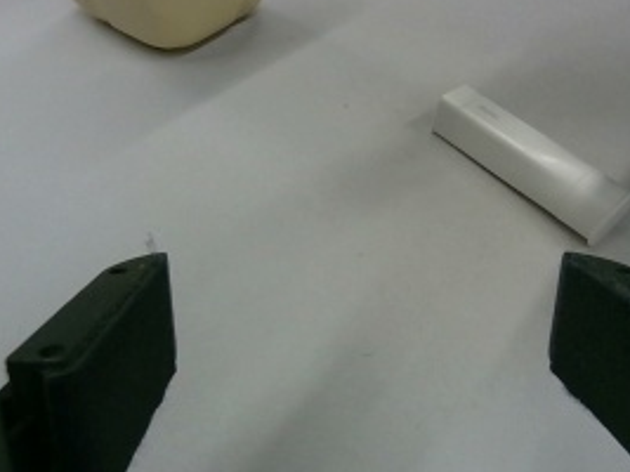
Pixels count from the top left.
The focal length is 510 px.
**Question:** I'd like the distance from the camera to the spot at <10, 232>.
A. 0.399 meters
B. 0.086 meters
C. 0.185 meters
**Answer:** C

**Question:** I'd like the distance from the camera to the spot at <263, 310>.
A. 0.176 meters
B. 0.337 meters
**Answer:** A

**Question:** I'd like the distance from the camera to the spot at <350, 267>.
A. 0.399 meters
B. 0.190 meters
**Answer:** B

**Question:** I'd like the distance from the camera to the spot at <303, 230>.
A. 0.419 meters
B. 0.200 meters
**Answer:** B

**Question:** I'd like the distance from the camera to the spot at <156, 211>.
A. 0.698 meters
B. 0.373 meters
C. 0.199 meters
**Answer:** C

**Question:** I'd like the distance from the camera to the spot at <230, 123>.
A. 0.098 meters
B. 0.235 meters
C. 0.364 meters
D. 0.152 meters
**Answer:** B

